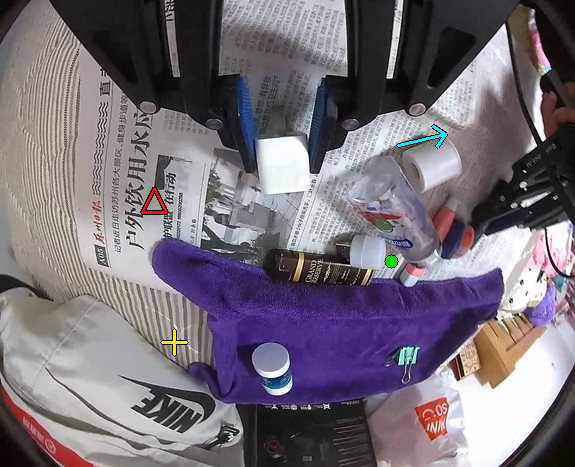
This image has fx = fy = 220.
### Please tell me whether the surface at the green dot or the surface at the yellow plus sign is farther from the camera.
The farther one is the surface at the yellow plus sign.

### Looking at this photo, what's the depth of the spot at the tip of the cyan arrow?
The depth is 12 cm.

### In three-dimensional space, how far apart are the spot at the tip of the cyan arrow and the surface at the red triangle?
I get 21 cm.

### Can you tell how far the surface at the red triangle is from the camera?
The depth is 13 cm.

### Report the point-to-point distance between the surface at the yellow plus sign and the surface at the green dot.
About 25 cm.

